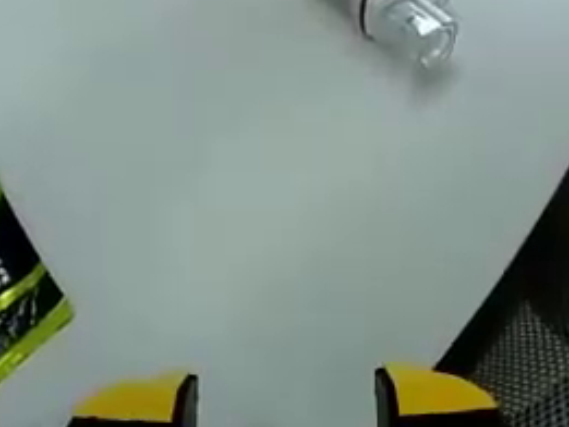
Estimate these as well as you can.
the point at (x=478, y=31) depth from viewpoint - 225 mm
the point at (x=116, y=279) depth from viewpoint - 177 mm
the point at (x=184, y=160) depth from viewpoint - 201 mm
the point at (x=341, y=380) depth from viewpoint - 152 mm
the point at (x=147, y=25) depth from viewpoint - 250 mm
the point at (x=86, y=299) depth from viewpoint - 174 mm
